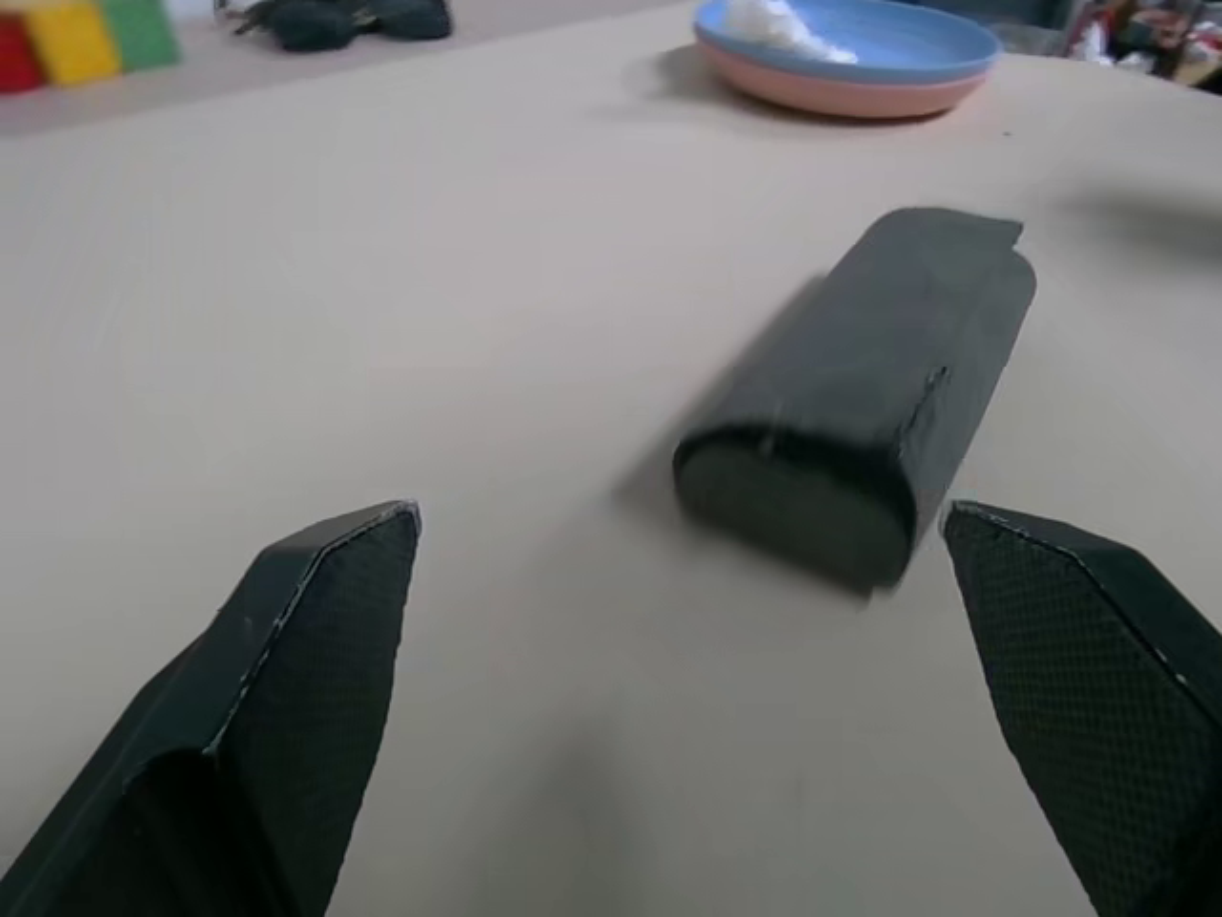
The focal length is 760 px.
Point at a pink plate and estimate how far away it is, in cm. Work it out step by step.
Position in the image: (909, 104)
Edge pixels: (719, 74), (962, 99)
Size in the image = √((962 - 719)² + (99 - 74)²) = 244 px
Actual size ≈ 14.3 cm
Distance from the camera = focal length · actual size / size in the image = 760 · 14.3 / 244 = 44.5 cm
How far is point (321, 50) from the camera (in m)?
0.538
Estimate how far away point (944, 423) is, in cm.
18.0
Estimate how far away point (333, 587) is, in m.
0.074
